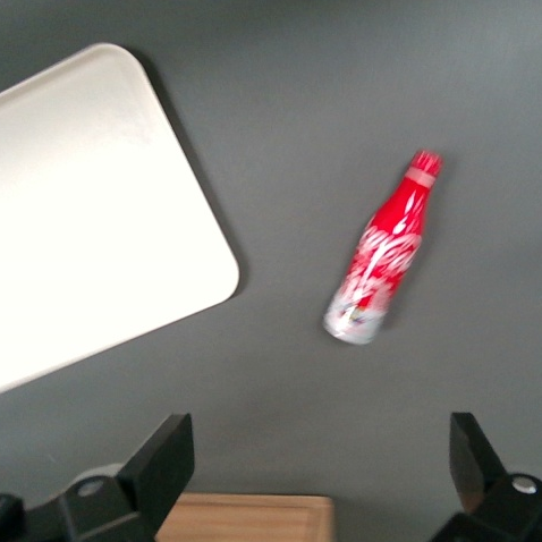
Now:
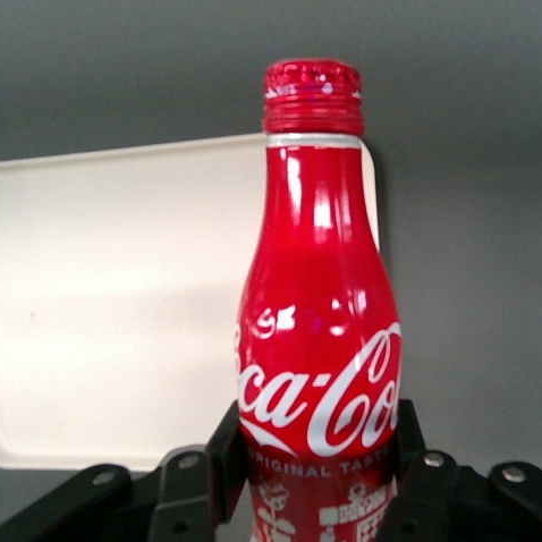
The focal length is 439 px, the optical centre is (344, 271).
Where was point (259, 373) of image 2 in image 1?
moved
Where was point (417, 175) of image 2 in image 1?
[173, 59]
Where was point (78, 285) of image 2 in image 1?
out of view
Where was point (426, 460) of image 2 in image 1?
on the gripper
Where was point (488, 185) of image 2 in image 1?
[225, 47]
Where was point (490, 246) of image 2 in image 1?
[246, 94]
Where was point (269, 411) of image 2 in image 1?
moved
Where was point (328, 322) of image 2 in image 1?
moved
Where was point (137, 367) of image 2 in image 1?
[36, 290]
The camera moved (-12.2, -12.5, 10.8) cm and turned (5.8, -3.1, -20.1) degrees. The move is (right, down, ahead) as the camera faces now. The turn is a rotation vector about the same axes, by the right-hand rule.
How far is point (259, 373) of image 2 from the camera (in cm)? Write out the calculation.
Match in image 1: it moved, so can't triangulate
Estimated depth ≈ 11.3 cm
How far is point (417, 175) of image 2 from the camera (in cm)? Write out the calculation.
Match in image 1: (173, 59)
Lens distortion: small
Without the rotation = (173, 59) rotated by (-5.8, 3.1, 20.1) degrees = (277, 75)
Parallax in x = 277 - 417 = -140 px
Pixels from centre = 277 - 344 = -67 px
Depth = (focal length × move right - pixels from centre × move ahead) / parallax = (439 × (-12.2) - (-67) × 10.8) / (-140) = (-5355.8 - (-723.6)) / (-140) = -4632.2 / (-140) = 33.1 cm
